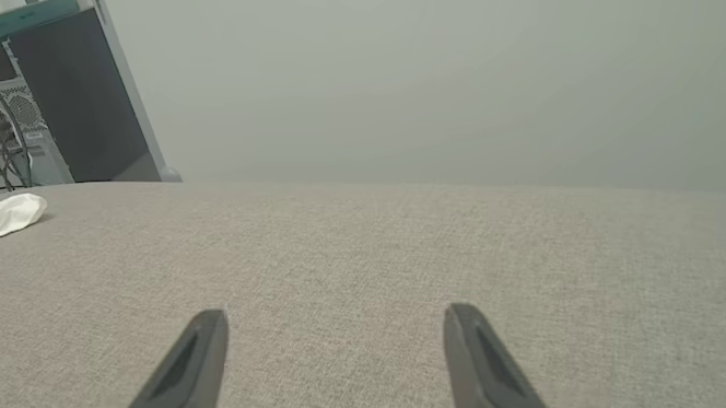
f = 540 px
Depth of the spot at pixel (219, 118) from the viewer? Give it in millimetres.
From the viewpoint of this photo, the spot at pixel (219, 118) is 805 mm away.
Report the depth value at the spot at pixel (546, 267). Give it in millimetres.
From where the picture was taken, the spot at pixel (546, 267) is about 252 mm away.
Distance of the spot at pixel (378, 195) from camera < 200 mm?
no
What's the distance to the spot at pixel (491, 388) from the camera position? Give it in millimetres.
The range from the camera to the spot at pixel (491, 388) is 81 mm.
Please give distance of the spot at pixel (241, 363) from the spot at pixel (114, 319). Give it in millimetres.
A straight line from the spot at pixel (241, 363) to the spot at pixel (114, 319) would be 88 mm long.
